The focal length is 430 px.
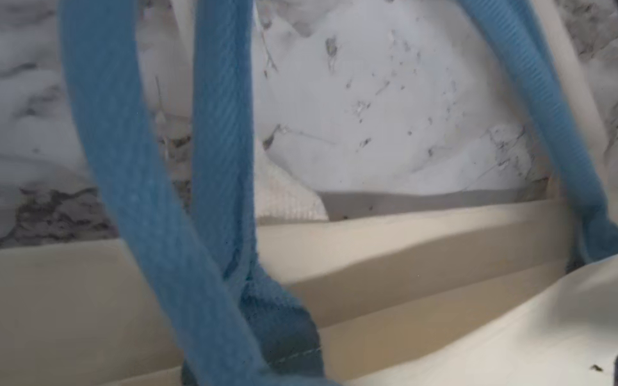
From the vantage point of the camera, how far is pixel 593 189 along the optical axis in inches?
6.89

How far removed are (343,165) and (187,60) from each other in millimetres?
64

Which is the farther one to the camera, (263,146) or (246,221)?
(263,146)

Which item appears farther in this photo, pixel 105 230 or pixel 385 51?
pixel 385 51

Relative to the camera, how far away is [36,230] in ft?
0.474

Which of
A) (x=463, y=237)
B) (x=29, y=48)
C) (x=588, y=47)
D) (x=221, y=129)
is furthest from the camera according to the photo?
(x=588, y=47)

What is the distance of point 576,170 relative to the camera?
17.3cm

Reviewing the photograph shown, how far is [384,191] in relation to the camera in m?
0.179

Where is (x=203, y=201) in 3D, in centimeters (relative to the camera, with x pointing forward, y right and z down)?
(13.1, -2.7, 0.3)

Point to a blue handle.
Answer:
(123,155)

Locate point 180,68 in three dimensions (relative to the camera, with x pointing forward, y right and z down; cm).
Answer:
(16.8, -4.1, -3.8)

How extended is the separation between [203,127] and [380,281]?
81 millimetres

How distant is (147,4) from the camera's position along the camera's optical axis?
0.170m

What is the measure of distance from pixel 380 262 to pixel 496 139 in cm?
9.1

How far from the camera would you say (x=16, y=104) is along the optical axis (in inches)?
5.95

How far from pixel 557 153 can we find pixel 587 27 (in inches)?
5.13

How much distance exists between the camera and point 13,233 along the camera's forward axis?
143mm

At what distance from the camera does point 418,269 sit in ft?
0.560
